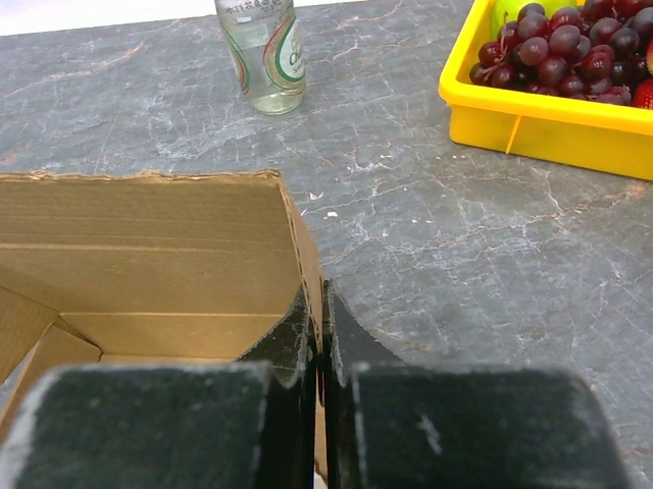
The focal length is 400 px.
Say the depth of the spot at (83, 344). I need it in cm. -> ~24.9 centimeters
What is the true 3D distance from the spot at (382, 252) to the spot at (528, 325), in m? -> ~0.107 meters
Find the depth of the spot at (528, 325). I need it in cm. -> ~25.0 centimeters
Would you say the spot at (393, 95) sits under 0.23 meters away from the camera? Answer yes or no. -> no
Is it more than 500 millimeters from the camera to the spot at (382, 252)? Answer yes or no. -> no
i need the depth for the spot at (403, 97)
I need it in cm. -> ~39.0 centimeters
